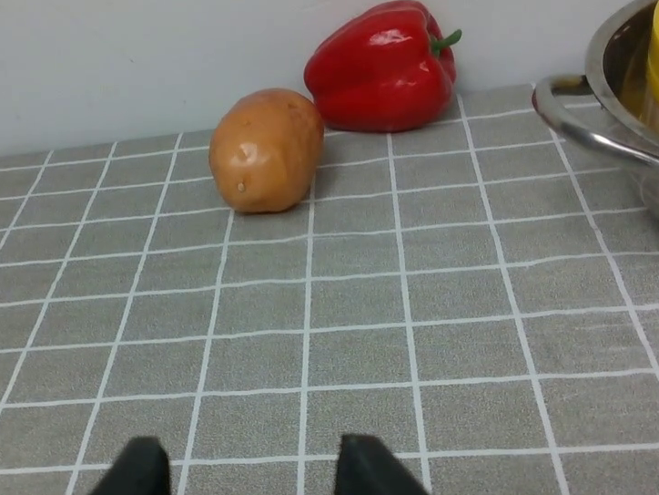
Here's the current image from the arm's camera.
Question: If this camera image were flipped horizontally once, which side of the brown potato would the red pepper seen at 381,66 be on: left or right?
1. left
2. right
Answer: 1

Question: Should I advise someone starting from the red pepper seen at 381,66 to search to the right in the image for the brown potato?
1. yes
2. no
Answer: 2

